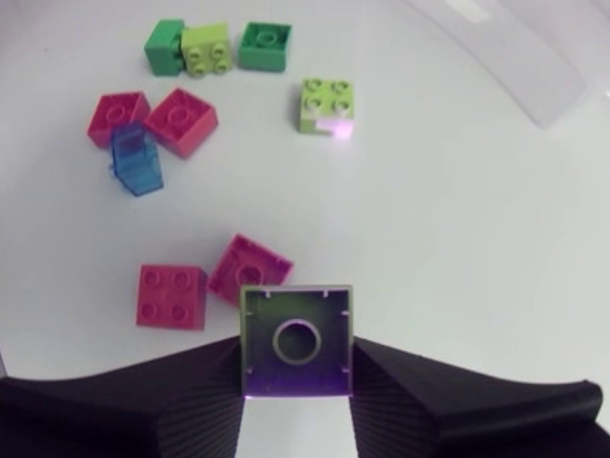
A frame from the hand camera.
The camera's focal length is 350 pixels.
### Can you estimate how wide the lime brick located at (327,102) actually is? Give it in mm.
32

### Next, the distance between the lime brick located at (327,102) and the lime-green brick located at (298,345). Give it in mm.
151

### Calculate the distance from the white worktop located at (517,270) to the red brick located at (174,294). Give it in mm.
202

